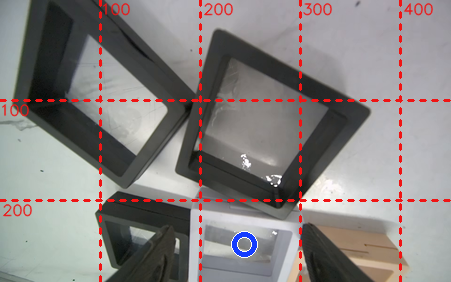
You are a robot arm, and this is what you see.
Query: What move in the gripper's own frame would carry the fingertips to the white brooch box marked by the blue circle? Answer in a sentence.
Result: For the tool tip to get to the white brooch box marked by the blue circle, move it 0.4 inches to the right, 1.4 inches down and 0.6 inches forward.
